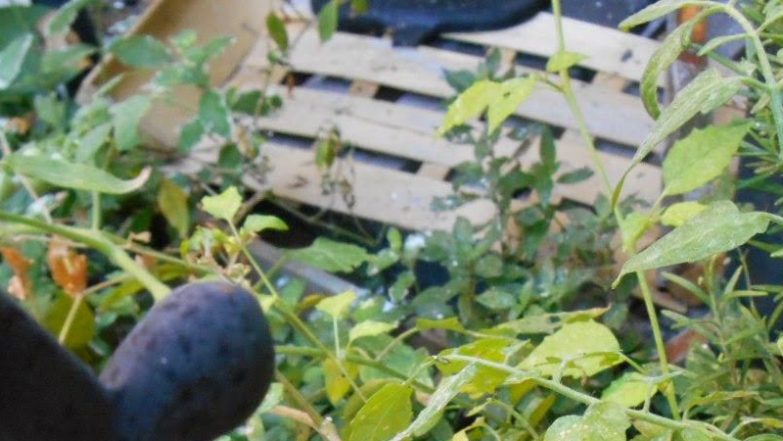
Between the surface at <163, 353> and the wooden slat near <425, 140>, the object deeper in the scene is the wooden slat near <425, 140>.
Judging by eye, the wooden pallet is 1.51 m from the camera.
The image puts the surface at <347, 67> at a depth of 1.51 m.
